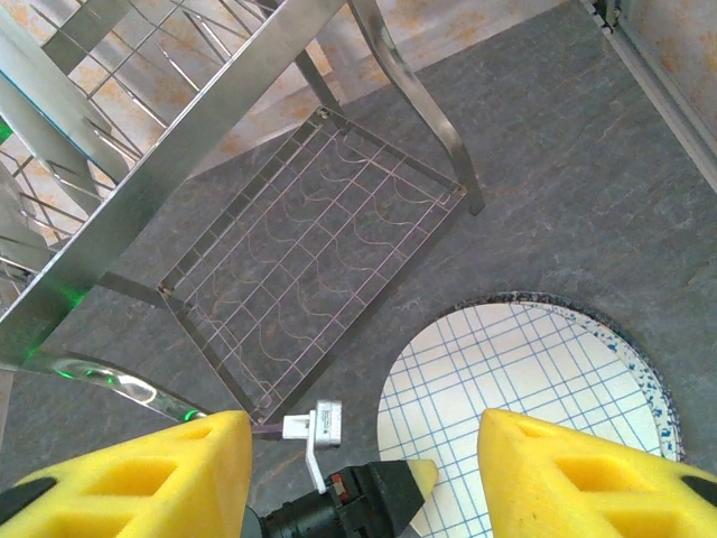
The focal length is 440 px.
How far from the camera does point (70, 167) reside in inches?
10.38

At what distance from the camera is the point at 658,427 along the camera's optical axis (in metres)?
0.392

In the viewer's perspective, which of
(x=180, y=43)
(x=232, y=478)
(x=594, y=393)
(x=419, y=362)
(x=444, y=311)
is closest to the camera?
(x=232, y=478)

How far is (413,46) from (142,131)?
44.7 cm

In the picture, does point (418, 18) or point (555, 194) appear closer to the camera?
point (555, 194)

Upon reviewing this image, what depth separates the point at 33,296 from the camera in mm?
254

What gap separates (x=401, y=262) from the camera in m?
0.539

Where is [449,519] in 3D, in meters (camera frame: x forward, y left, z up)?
(0.429, -0.086, -0.251)

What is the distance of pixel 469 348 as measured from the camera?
49.1cm

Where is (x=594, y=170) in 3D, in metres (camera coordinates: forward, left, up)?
(0.524, -0.279, 0.114)

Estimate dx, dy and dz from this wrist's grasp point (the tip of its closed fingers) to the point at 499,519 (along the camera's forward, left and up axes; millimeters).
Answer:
(-12, -25, -12)

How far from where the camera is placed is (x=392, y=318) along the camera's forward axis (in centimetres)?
55.2

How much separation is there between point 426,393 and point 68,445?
1.904 ft

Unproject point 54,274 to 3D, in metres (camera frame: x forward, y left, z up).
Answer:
(0.255, 0.181, -0.005)

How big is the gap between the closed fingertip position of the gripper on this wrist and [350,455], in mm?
456

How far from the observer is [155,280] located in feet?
2.424

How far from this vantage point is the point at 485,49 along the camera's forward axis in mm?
653

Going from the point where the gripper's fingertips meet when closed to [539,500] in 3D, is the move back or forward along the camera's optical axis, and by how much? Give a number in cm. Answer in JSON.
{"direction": "back", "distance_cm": 3.0}

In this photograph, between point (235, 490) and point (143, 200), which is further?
point (143, 200)

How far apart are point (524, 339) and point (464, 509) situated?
18.3 cm

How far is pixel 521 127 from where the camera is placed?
0.584 metres

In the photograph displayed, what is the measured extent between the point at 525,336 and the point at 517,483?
0.432 metres

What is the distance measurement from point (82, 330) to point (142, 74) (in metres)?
0.450

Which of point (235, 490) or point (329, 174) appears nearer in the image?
point (235, 490)

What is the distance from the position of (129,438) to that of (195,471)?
2.274 feet

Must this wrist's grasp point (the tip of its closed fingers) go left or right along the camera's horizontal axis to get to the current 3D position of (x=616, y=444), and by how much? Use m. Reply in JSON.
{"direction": "right", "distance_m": 0.043}

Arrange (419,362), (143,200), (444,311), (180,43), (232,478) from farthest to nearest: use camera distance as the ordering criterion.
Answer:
(180,43)
(444,311)
(419,362)
(143,200)
(232,478)
